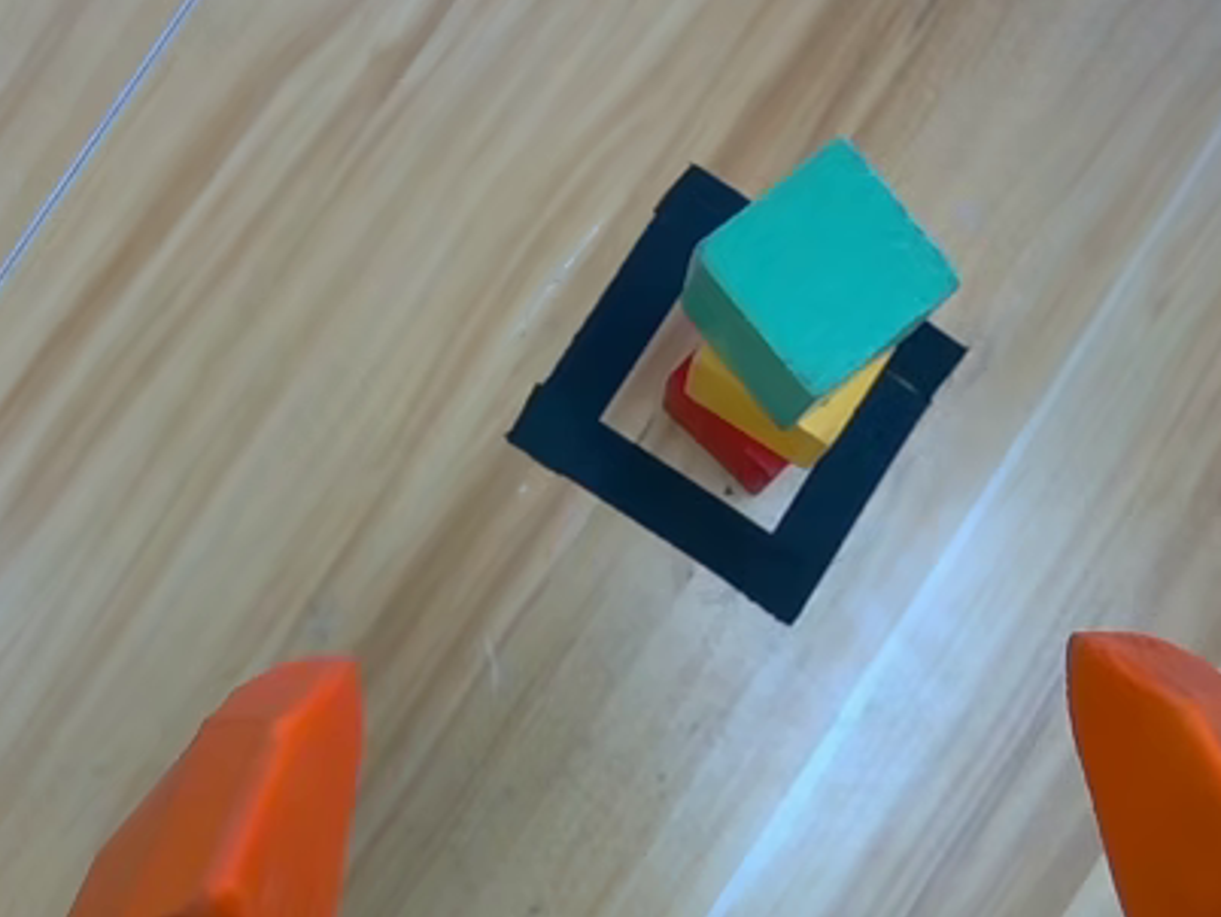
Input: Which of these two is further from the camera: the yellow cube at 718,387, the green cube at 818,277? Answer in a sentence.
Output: Measured from the camera, the farther of the yellow cube at 718,387 and the green cube at 818,277 is the yellow cube.
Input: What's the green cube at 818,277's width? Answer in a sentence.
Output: The true width of the green cube at 818,277 is 4.8 cm.
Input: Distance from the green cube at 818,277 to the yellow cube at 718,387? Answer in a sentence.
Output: The distance from the yellow cube at 718,387 to the green cube at 818,277 is 5.5 cm.
